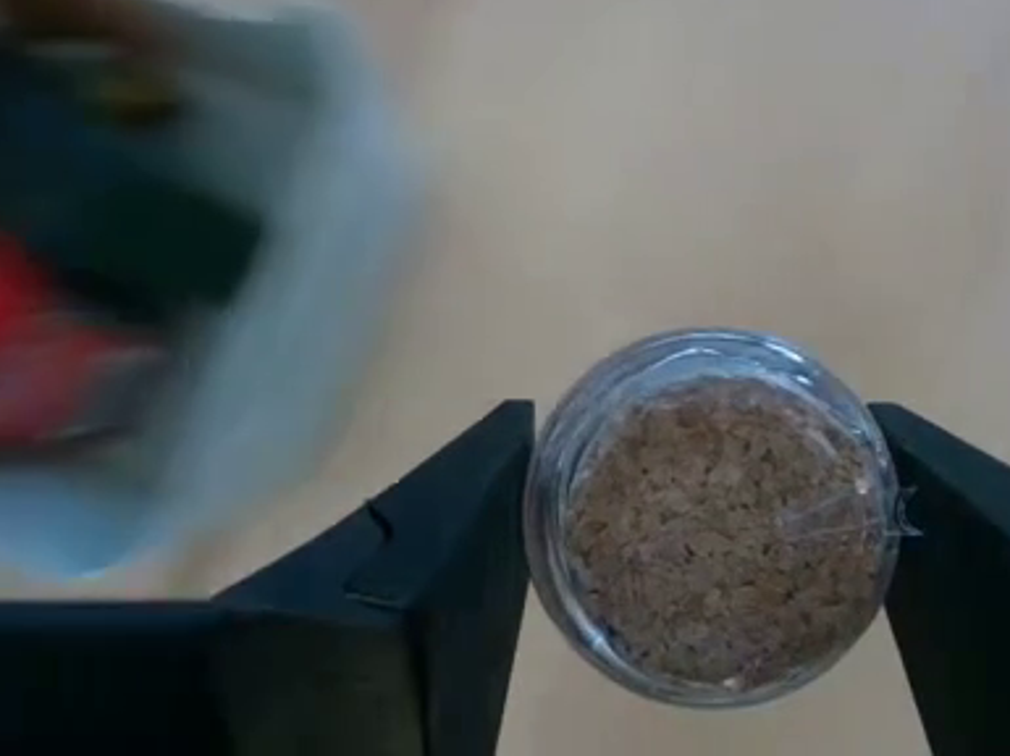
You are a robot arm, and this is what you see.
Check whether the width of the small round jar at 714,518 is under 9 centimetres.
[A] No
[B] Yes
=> B
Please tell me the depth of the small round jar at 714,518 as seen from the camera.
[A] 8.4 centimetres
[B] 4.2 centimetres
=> A
